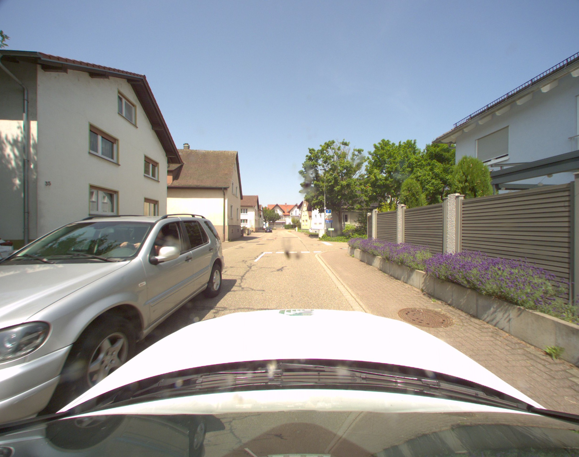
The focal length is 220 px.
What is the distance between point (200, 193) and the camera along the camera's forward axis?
21262mm

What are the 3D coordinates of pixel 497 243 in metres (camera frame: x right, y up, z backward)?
(3.54, -0.28, -3.76)

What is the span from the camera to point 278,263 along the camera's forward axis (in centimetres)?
877

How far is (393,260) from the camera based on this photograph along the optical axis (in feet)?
19.0

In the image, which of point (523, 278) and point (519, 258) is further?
point (519, 258)

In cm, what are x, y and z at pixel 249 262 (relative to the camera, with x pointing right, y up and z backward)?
(-185, -148, -915)

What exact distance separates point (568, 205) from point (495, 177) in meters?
3.02

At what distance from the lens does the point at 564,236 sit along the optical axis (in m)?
2.82

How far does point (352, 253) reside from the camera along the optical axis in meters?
10.3

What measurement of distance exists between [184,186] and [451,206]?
21.4 metres

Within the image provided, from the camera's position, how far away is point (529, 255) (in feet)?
10.6

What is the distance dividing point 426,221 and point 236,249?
461 inches

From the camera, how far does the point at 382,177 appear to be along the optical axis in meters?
22.6

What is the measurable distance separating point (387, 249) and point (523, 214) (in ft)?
10.7

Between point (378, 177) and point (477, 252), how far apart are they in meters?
20.1

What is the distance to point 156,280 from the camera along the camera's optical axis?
268cm

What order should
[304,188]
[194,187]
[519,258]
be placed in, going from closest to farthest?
[519,258]
[194,187]
[304,188]

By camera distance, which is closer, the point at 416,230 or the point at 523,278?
the point at 523,278

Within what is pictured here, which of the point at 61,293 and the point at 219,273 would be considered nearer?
the point at 61,293

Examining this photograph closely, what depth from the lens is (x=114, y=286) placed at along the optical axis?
2126mm

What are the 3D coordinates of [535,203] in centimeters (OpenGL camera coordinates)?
(354, 34, -317)

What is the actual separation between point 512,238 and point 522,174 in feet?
7.38

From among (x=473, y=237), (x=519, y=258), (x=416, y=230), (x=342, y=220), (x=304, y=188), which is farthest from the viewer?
(x=342, y=220)
